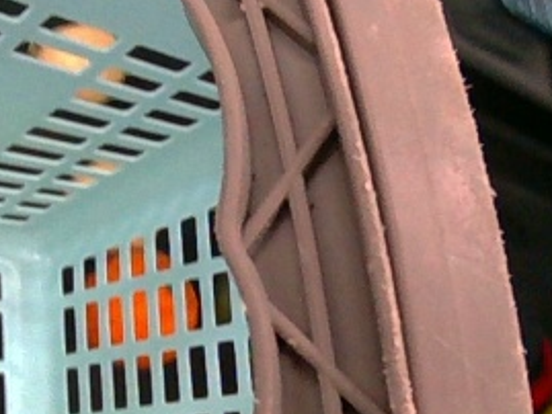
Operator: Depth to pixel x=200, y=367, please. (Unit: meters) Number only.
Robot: 0.331
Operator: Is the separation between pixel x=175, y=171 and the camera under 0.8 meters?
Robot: Yes
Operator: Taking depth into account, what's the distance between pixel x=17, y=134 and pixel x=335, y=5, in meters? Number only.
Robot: 0.233
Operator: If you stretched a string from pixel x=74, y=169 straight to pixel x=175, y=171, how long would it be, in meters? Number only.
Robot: 0.041
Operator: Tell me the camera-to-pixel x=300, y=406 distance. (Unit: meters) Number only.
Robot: 0.072
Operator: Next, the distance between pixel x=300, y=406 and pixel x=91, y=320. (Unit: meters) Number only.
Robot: 0.302
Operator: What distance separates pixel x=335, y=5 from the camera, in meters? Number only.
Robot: 0.078
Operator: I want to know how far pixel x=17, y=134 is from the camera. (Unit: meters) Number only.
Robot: 0.291
